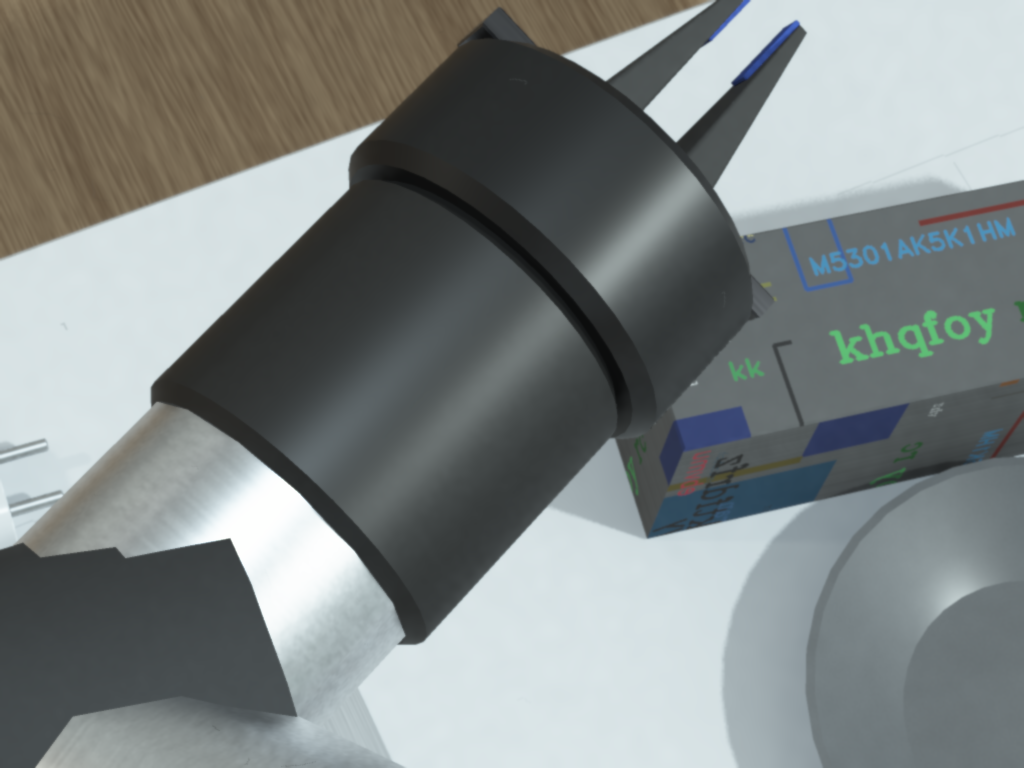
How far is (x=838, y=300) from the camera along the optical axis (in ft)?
2.493

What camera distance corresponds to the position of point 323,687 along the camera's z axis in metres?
0.454

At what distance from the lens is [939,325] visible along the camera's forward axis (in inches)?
29.91

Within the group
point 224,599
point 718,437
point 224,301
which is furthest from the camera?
point 224,301

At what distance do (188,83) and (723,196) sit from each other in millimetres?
1011

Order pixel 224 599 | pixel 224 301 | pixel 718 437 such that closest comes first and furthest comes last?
pixel 224 599
pixel 718 437
pixel 224 301

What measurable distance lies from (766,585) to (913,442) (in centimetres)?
6.8

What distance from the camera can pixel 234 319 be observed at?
46.8cm

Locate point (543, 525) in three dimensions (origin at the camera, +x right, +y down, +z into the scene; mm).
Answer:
(10, 47, 796)

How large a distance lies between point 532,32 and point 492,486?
4.673 feet

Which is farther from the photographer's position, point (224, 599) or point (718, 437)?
point (718, 437)

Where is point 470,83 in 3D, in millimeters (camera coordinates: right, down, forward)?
(-8, -60, 479)

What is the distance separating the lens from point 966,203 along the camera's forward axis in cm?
78.0

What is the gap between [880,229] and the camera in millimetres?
773

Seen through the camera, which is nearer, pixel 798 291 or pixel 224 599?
pixel 224 599

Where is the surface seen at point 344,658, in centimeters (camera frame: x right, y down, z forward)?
(-3.2, 5.2, 45.4)

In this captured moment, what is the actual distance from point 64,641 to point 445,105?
5.19 inches

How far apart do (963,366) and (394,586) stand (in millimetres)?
345

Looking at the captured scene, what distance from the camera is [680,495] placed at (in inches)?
30.20

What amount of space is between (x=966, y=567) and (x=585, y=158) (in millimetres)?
374

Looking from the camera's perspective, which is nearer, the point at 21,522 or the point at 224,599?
the point at 224,599

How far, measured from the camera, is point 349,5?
184.9cm

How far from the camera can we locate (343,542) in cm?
44.8
